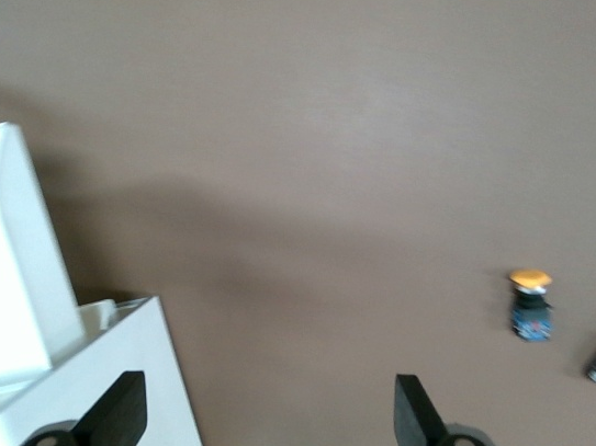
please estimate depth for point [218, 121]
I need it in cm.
about 51.1 centimetres
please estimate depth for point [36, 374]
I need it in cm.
about 36.5 centimetres
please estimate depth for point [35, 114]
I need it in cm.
about 52.8 centimetres
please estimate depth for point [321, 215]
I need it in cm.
about 51.8 centimetres
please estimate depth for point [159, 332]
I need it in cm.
about 53.0 centimetres
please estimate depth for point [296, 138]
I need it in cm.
about 50.7 centimetres
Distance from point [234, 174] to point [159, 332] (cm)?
about 21.9 centimetres
